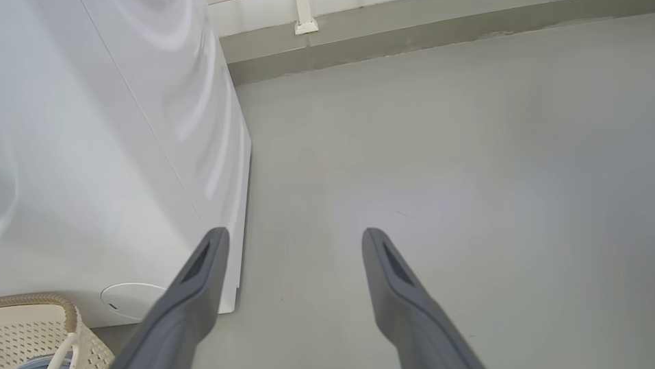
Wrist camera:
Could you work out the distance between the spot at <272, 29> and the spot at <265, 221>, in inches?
28.4 inches
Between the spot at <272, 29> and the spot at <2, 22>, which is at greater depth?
The spot at <272, 29>
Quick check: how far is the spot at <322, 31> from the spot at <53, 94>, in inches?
35.1 inches
